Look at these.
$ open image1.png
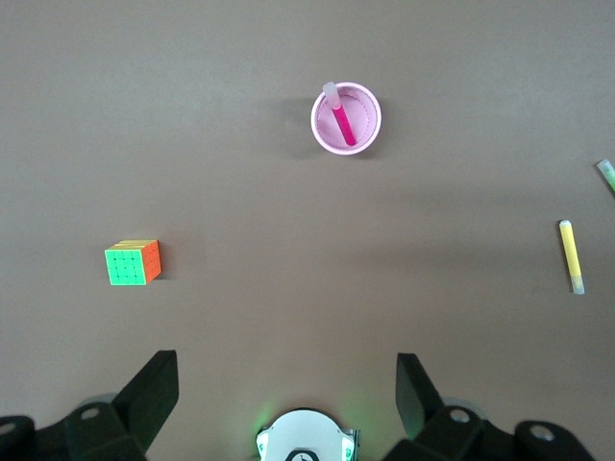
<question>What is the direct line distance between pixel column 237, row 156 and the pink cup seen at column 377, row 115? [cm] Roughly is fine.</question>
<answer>23 cm</answer>
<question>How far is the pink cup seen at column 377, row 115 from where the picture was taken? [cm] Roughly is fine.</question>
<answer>48 cm</answer>
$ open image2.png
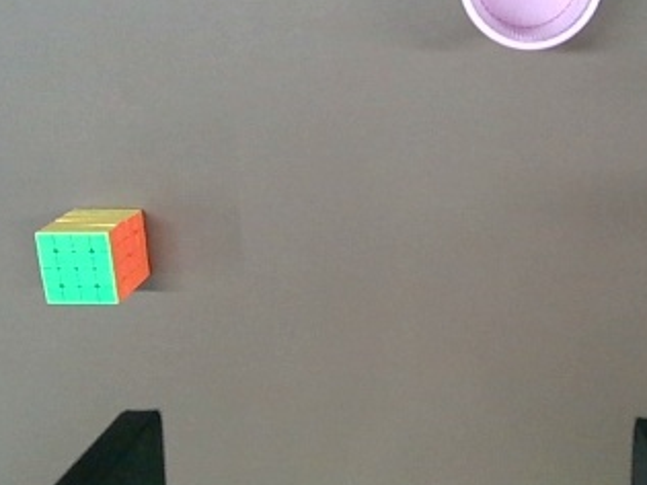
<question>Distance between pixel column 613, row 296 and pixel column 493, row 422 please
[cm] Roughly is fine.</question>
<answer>15 cm</answer>
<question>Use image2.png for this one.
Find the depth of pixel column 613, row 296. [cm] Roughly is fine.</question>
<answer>63 cm</answer>
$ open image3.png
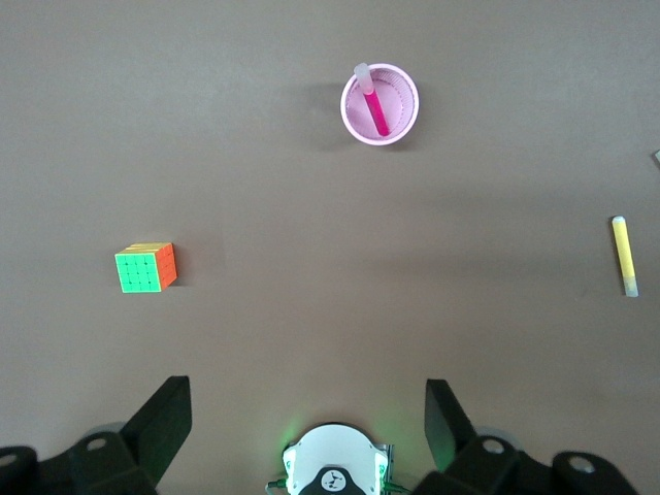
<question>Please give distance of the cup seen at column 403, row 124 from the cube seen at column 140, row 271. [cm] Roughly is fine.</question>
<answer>42 cm</answer>
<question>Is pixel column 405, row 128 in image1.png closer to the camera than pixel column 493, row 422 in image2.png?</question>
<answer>Yes</answer>
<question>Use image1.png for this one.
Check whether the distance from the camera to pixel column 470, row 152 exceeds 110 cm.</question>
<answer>No</answer>
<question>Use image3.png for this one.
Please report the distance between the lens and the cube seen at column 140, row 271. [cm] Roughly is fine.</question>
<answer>57 cm</answer>
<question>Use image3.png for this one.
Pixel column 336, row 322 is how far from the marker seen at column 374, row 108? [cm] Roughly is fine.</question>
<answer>33 cm</answer>
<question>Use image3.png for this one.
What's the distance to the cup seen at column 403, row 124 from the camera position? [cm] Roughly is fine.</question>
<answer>49 cm</answer>
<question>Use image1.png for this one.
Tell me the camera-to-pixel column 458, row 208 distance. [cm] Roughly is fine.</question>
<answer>60 cm</answer>
